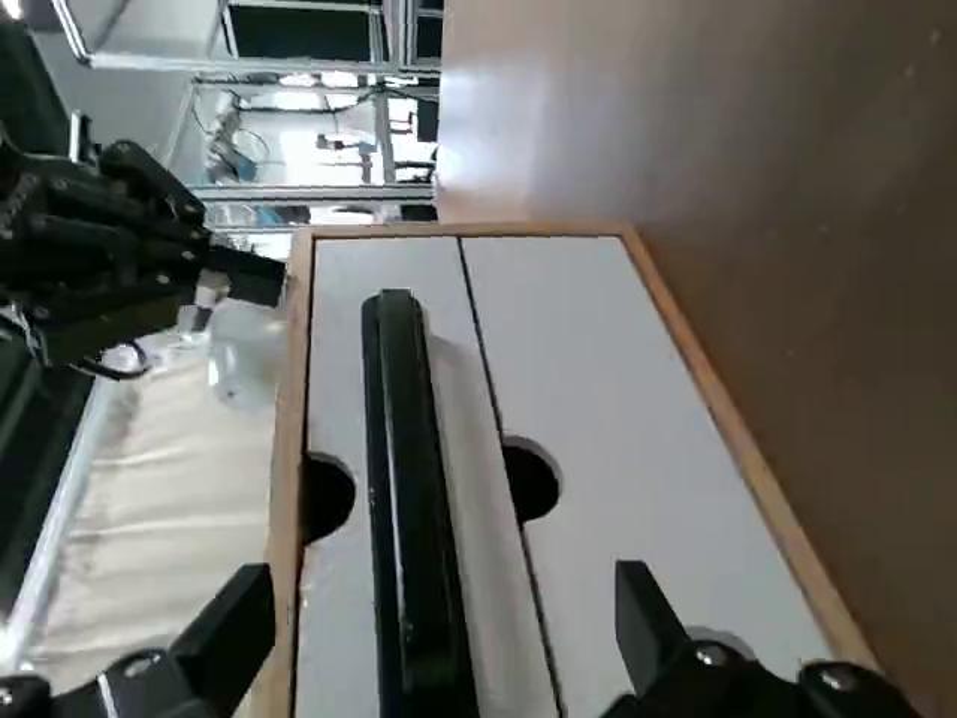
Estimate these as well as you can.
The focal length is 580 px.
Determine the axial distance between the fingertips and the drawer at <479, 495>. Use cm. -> To be level with the drawer at <479, 495>, the gripper must still advance 7.3cm.
